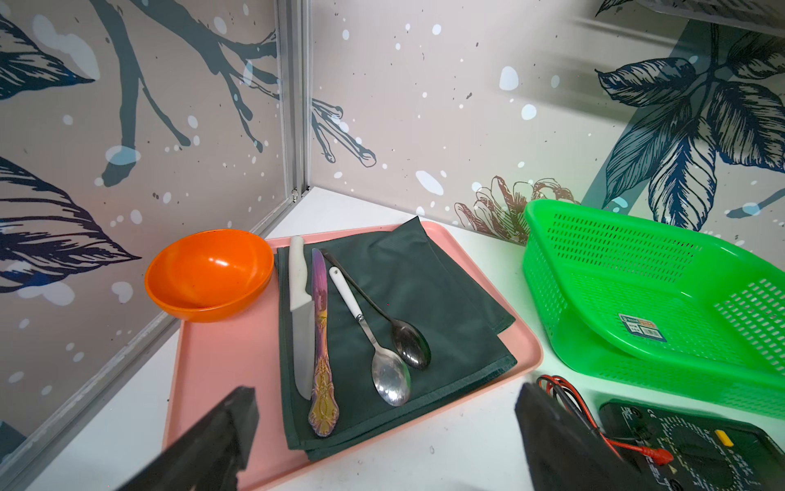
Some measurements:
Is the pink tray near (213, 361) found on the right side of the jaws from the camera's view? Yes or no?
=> no
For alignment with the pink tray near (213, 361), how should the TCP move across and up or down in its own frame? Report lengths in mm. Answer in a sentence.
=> Shift 167 mm to the left and 129 mm down.
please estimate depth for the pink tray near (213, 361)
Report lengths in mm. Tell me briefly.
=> Estimated at 264 mm.
